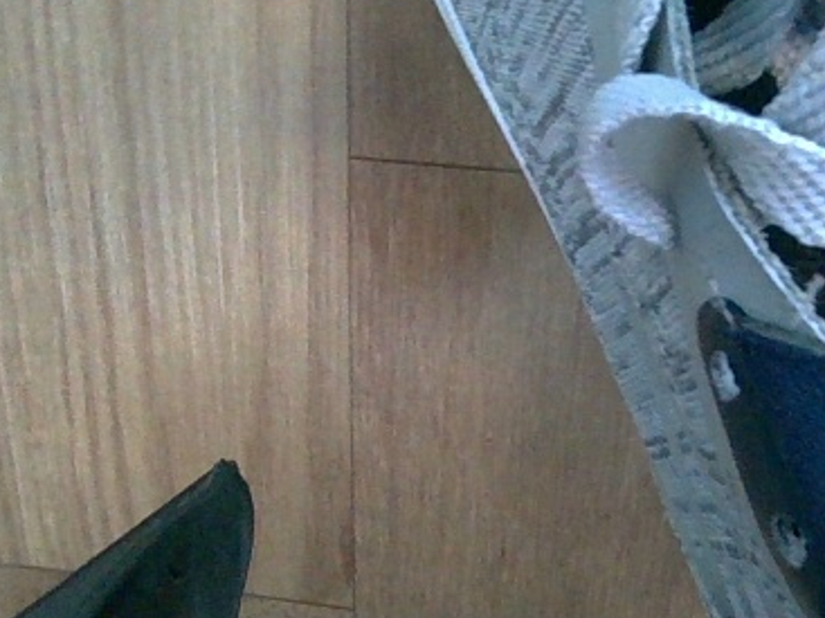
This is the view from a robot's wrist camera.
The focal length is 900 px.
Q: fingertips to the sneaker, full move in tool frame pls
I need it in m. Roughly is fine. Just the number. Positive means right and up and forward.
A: +0.01, +0.05, -0.01
